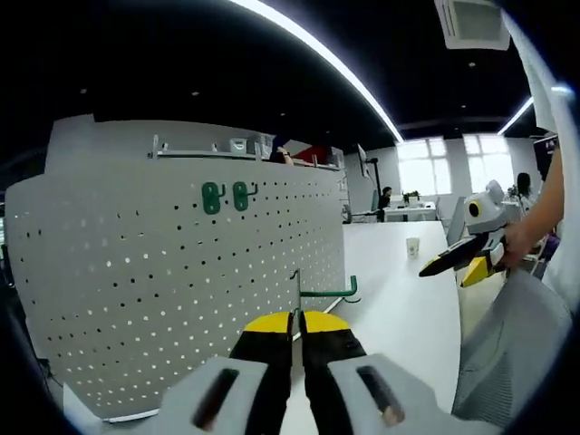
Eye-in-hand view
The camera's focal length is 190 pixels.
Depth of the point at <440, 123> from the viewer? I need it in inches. around 143.2 in
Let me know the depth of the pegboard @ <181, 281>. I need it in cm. around 21.0 cm
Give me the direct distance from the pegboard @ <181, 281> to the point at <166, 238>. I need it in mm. around 59 mm
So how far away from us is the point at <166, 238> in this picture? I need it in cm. around 19.8 cm
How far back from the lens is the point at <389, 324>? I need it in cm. around 35.9 cm
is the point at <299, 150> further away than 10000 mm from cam no
